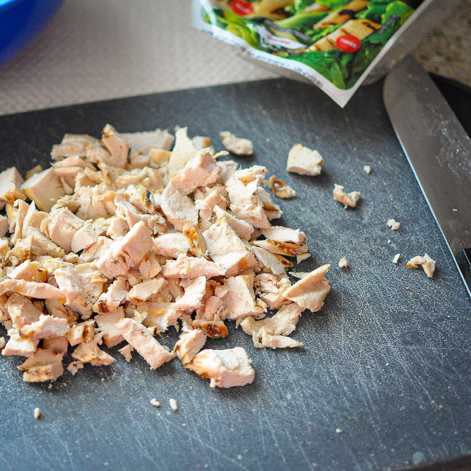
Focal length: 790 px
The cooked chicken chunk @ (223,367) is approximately 0.7 in in width.
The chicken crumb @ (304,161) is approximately 0.6 in in width.
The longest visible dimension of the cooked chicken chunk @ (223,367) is 1.2 in.
